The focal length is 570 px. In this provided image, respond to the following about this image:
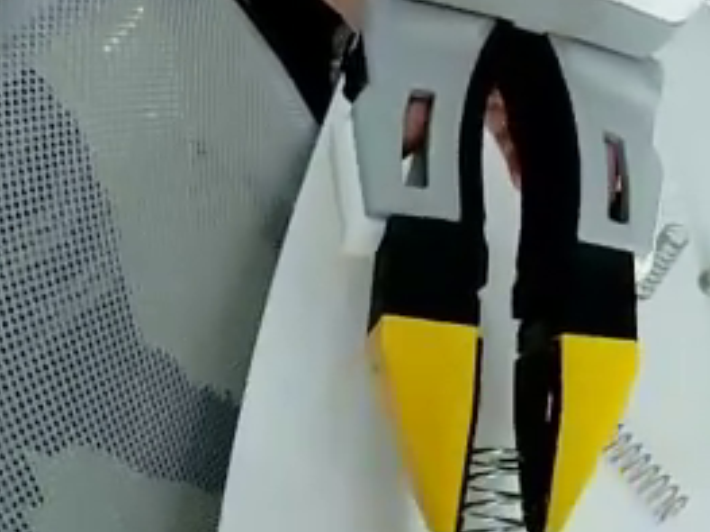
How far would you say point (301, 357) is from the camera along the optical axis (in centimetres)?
26.4

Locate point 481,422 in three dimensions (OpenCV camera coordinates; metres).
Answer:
(0.055, 0.068, 0.240)

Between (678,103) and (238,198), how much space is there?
34.0cm

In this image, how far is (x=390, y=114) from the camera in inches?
5.30

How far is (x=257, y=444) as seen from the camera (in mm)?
238

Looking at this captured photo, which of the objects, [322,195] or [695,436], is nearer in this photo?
[695,436]

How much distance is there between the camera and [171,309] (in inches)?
10.30

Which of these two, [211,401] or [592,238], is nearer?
[592,238]

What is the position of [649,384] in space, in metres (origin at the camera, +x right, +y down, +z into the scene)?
(0.142, 0.055, 0.246)

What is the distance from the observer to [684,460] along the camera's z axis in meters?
0.220

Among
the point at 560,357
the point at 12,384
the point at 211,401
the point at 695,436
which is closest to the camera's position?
the point at 560,357

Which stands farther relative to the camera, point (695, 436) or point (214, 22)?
point (214, 22)

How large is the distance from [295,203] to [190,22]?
11.9 centimetres

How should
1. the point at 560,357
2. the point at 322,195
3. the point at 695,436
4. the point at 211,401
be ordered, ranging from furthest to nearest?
1. the point at 322,195
2. the point at 211,401
3. the point at 695,436
4. the point at 560,357

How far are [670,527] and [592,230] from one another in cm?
15.9

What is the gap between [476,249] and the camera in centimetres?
13.0

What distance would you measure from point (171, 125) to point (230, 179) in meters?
0.049

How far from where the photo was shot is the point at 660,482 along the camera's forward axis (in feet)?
0.704

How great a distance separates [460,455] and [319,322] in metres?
0.161

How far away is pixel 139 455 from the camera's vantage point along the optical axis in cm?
23.3

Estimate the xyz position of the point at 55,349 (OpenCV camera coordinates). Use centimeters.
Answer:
(-12.2, 2.8, 20.7)

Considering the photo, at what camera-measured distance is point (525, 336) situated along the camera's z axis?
0.469 feet

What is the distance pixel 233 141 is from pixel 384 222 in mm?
195
